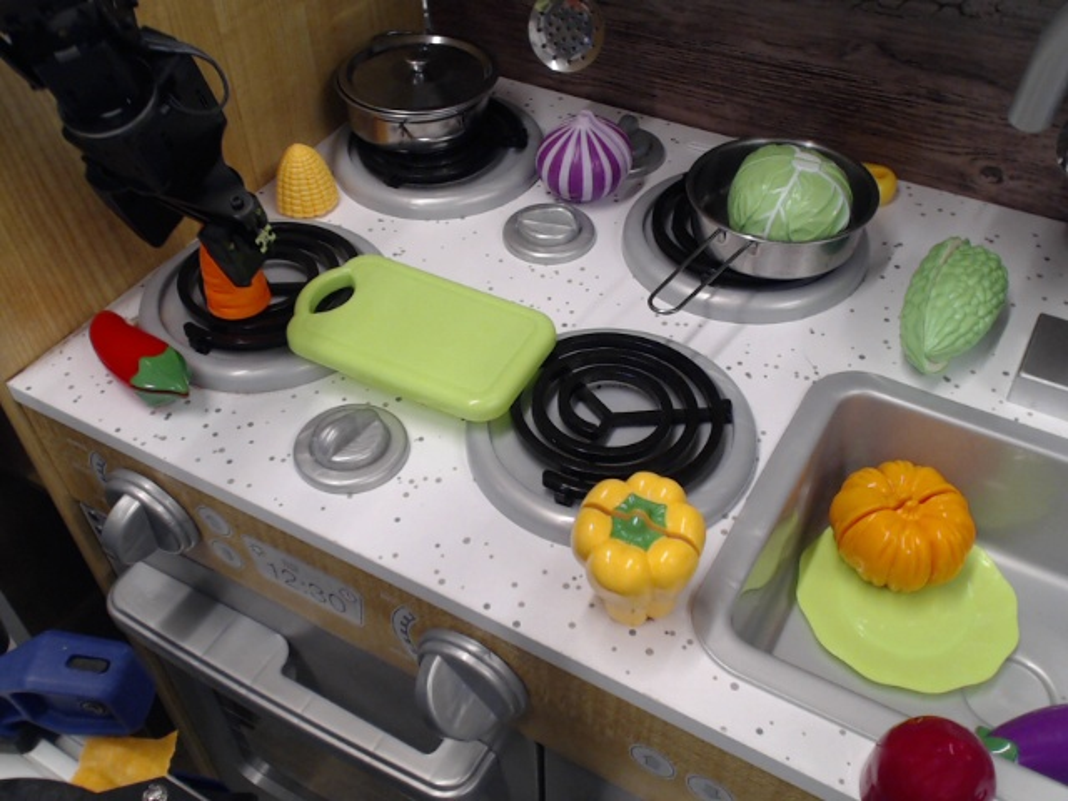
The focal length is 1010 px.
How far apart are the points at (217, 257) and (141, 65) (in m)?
0.088
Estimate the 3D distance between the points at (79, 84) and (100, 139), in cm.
2.3
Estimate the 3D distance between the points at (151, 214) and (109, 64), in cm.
12.3
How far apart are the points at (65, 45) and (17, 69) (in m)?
0.021
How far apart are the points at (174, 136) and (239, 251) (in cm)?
5.6
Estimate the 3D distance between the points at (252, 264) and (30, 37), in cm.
14.0
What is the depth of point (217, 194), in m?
0.430
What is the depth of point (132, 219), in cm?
48.0
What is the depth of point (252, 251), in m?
0.476
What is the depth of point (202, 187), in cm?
43.2
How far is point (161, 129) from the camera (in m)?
0.413
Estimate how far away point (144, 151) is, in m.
0.410
